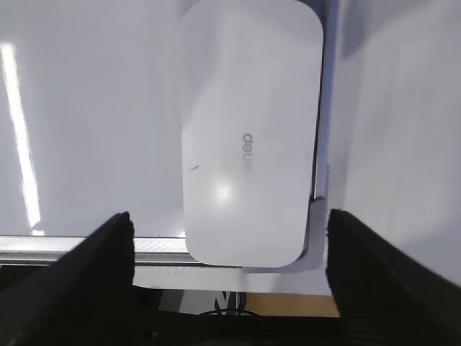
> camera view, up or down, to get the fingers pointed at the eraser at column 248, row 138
up
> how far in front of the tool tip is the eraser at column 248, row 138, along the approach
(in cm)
5
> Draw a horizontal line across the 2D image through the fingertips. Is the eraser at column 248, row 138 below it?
no
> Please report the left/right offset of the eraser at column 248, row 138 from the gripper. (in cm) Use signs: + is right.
1
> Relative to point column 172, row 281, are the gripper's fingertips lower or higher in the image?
higher
